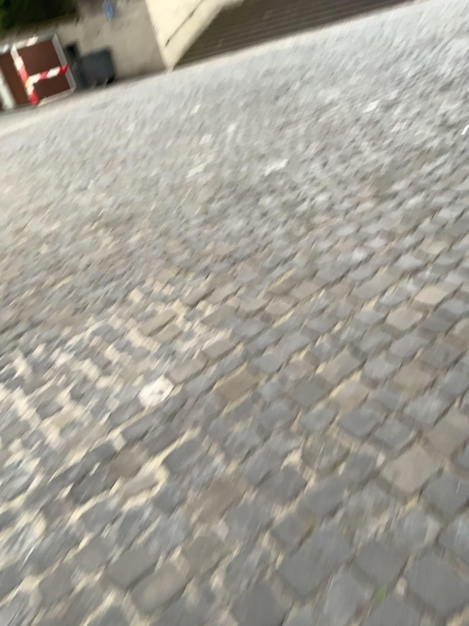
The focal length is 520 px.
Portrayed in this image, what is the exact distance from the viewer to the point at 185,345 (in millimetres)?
2484

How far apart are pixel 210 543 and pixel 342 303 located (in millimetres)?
1240

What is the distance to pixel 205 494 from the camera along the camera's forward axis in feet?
5.65

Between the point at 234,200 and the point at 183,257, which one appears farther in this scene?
the point at 234,200

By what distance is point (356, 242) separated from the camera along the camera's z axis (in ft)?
9.29

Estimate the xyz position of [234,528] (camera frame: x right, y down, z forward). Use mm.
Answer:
(-3, 655, 1584)

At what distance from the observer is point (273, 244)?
10.2 feet

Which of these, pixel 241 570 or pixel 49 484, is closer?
pixel 241 570

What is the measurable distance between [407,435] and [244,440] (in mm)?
559

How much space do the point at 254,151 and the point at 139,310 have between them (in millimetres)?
2659

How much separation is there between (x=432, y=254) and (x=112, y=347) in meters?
1.65

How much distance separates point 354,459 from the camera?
167 cm

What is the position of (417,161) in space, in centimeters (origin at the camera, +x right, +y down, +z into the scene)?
(125, -102, 358)

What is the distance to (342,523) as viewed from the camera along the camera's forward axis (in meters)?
1.50

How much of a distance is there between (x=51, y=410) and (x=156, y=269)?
47.2 inches

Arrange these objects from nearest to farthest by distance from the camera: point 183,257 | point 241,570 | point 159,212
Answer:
point 241,570 → point 183,257 → point 159,212

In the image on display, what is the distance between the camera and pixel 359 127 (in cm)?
474

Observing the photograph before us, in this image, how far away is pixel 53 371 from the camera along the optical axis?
268cm

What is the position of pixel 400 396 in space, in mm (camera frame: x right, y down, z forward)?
(579, 298, 1837)

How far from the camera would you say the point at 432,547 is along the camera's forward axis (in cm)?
137

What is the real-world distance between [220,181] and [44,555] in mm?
3376

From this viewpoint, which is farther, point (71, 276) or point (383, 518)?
point (71, 276)

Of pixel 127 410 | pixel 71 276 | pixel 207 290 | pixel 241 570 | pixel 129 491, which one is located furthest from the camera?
pixel 71 276
